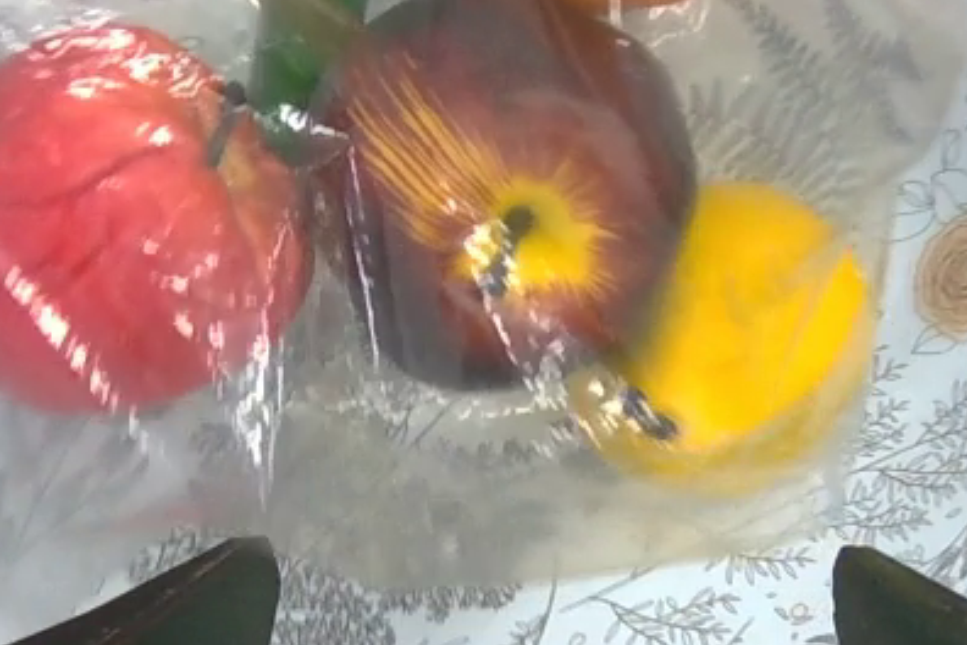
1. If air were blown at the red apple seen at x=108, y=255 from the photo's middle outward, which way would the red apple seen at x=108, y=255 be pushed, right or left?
left
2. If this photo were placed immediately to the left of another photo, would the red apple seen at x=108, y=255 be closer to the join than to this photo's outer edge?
no
